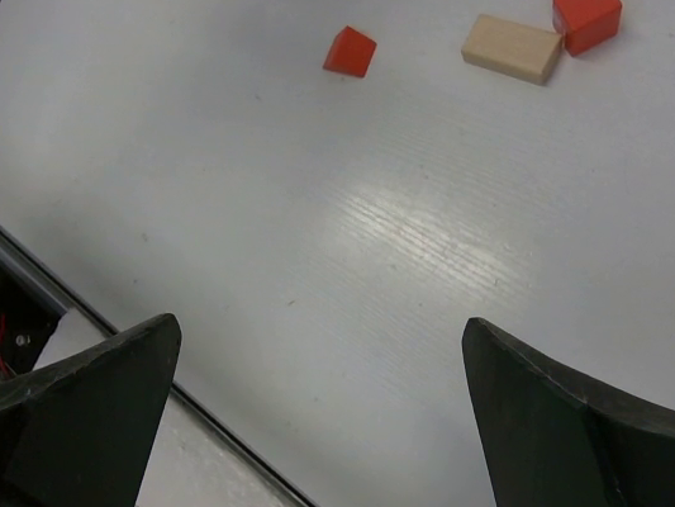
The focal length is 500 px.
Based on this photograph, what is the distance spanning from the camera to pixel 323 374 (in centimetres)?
35.3

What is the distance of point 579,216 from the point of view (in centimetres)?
30.4

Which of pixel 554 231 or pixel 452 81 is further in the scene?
pixel 452 81

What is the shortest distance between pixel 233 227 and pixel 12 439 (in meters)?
0.339

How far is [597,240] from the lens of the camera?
0.976 ft

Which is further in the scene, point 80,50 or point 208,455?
point 80,50

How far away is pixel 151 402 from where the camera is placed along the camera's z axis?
0.423 ft

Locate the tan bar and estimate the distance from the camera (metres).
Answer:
(513, 48), 0.324 metres

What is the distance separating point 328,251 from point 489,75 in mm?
167

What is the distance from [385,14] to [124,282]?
0.317 metres

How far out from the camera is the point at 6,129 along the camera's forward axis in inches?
22.02

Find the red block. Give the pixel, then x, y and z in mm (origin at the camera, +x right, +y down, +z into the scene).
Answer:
(352, 51), at (11, -154, 382)

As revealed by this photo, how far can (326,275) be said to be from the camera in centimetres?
36.6

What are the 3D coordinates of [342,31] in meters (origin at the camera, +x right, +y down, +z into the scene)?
(0.004, -0.170, 0.383)

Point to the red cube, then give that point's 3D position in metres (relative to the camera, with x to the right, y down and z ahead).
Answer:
[588, 12], at (0.148, -0.143, 0.293)

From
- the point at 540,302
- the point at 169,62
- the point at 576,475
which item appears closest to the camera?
the point at 576,475

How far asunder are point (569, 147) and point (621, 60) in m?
0.063

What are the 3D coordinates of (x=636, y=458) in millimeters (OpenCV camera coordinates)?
(38, 26, 62)

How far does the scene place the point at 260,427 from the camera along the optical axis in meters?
0.366

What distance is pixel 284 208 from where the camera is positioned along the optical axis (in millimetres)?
391
